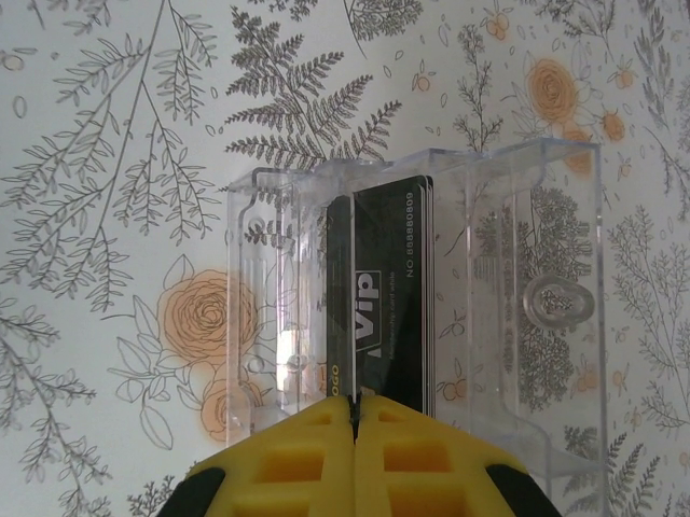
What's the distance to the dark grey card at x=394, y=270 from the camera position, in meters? 0.135 m
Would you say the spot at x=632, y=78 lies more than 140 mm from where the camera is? Yes
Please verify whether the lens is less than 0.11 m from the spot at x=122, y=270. No
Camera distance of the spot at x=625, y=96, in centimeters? 28.3 cm
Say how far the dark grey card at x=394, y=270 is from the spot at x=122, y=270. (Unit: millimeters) 110 mm
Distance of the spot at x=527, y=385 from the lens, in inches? 9.5 in
